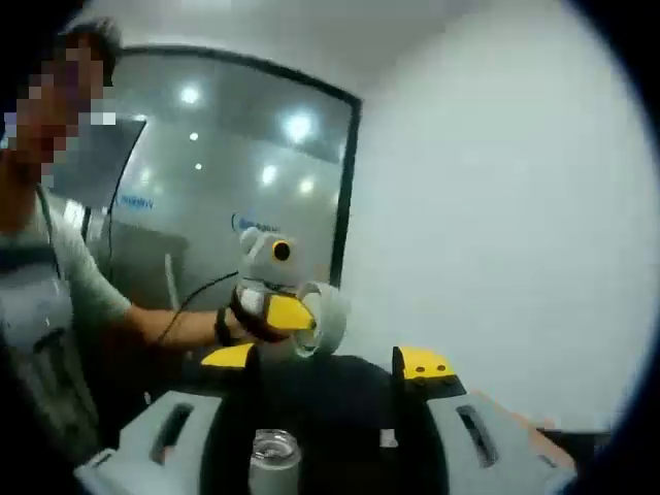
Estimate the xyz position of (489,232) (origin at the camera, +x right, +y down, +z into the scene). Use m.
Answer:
(0.435, -0.038, 0.471)

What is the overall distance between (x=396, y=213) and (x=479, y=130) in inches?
18.15

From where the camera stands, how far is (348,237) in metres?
1.13

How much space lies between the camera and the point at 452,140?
0.60 meters

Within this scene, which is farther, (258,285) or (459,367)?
(459,367)

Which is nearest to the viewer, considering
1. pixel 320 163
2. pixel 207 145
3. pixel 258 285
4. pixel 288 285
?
pixel 258 285

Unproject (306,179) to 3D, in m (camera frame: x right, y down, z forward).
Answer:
(-0.112, -0.352, 1.112)

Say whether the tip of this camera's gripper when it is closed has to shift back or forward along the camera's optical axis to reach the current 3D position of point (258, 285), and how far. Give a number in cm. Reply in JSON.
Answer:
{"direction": "forward", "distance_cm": 11.3}

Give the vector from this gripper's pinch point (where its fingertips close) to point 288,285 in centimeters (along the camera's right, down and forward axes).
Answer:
(-6.1, -0.7, 14.1)

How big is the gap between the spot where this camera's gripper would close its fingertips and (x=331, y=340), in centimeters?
2.2

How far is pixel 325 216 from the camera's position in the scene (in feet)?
3.77

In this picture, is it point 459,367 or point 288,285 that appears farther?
point 459,367

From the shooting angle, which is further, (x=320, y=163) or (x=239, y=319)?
(x=320, y=163)

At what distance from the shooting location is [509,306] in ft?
1.25

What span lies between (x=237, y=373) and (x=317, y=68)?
157.6 centimetres

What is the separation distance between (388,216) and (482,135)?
500 mm

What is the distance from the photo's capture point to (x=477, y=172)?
1.685 ft

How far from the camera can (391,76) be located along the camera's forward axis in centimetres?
94.1

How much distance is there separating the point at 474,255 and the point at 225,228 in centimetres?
97.4

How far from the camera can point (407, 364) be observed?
79 millimetres

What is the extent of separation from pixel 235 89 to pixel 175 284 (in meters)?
1.10

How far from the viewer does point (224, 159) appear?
3.020ft

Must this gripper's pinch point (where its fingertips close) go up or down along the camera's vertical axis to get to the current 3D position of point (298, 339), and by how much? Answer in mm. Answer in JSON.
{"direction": "down", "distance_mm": 23}

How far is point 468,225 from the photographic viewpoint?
53.4 cm

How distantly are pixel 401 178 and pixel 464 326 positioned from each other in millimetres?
605

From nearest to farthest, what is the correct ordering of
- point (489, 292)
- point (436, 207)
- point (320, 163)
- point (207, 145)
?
point (489, 292)
point (436, 207)
point (207, 145)
point (320, 163)

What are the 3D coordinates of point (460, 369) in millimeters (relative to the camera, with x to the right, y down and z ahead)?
(372, 346, 457)
